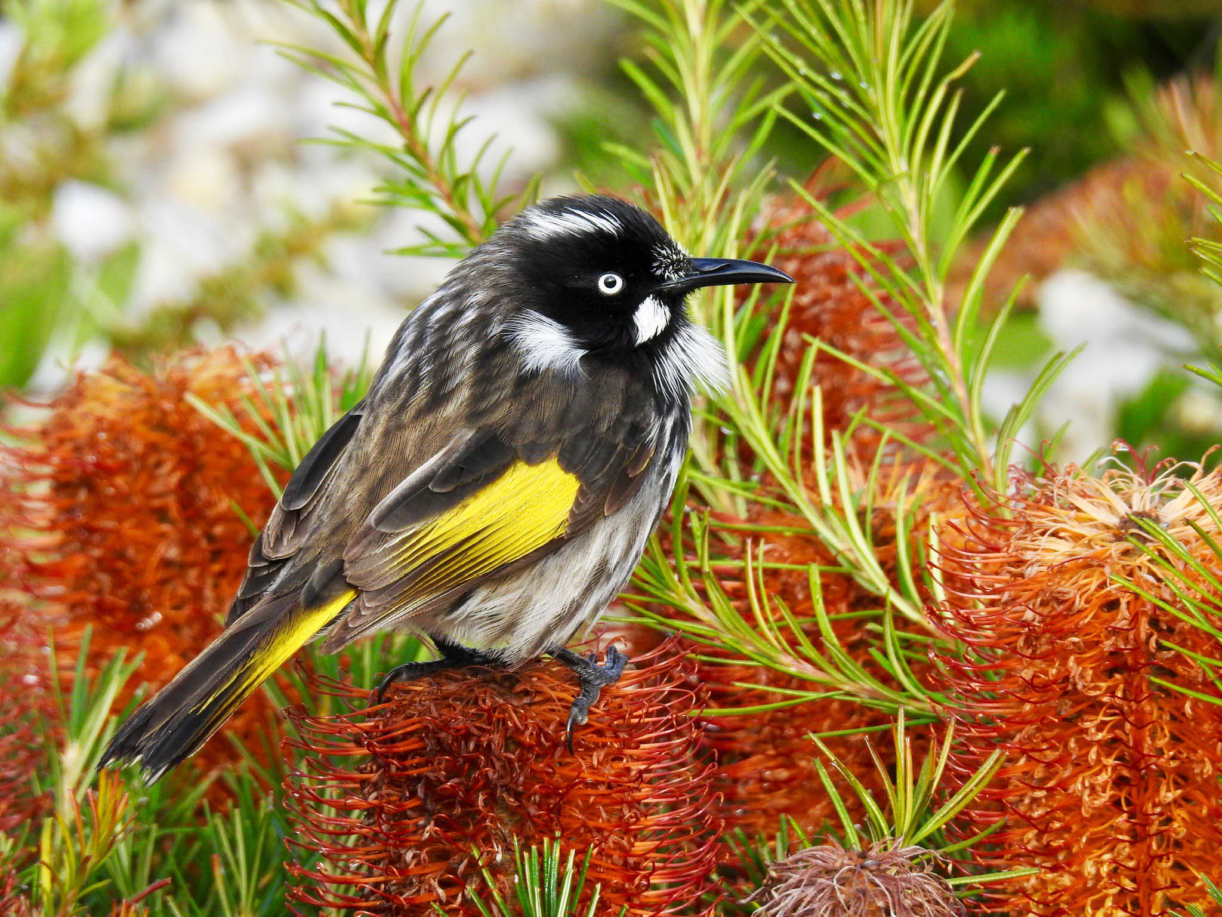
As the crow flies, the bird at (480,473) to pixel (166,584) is 55 millimeters.
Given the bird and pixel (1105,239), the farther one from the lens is pixel (1105,239).
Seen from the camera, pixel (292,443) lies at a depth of 306 millimeters.
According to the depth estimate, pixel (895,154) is 280 millimeters from the camera.
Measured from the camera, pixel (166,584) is 305 millimeters away.
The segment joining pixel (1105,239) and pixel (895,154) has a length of 107 millimeters.
